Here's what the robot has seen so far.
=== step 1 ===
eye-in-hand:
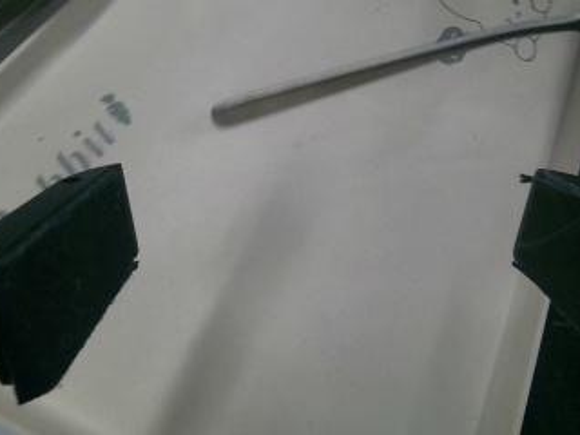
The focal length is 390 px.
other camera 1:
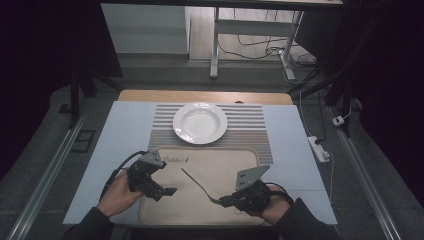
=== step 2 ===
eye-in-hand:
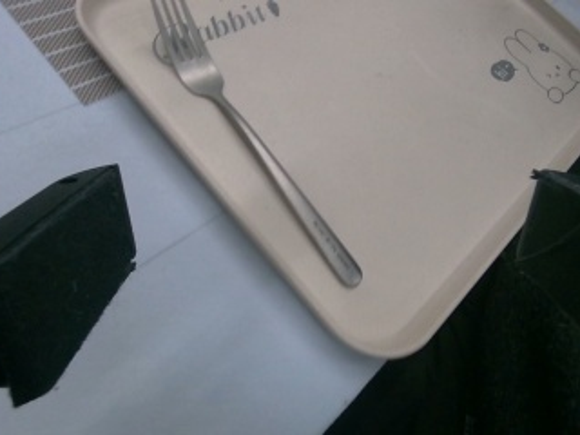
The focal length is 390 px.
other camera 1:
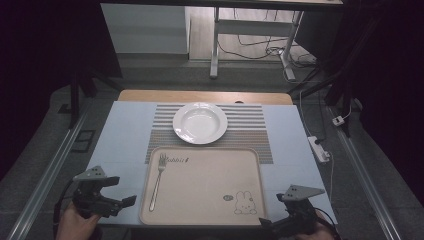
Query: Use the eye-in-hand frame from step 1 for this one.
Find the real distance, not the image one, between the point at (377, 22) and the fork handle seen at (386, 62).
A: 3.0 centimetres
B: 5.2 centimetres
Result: A: 3.0 centimetres
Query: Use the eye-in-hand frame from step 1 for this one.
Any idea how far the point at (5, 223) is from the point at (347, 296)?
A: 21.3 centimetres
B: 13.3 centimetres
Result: B: 13.3 centimetres
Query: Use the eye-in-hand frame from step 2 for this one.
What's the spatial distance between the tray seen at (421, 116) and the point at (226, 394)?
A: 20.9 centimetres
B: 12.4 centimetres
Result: A: 20.9 centimetres
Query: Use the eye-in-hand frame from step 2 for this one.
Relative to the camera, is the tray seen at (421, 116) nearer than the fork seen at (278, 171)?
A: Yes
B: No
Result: B: No
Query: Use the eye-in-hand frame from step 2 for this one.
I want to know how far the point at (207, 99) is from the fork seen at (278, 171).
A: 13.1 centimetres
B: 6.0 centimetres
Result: B: 6.0 centimetres
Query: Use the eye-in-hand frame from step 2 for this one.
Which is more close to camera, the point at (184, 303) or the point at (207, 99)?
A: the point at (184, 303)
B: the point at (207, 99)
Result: A: the point at (184, 303)
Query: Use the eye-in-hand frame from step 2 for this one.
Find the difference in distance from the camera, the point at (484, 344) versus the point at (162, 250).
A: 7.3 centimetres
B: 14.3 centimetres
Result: A: 7.3 centimetres
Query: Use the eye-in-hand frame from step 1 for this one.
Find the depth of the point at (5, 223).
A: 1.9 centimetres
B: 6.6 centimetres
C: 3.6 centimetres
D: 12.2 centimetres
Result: B: 6.6 centimetres
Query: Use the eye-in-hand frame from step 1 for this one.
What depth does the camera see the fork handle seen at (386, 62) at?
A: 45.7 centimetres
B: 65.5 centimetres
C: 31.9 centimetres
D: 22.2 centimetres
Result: D: 22.2 centimetres
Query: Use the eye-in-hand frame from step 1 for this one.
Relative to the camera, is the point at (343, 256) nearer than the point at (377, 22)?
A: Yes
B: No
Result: A: Yes
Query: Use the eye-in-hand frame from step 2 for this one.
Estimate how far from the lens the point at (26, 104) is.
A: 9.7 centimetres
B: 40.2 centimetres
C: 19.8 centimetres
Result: C: 19.8 centimetres
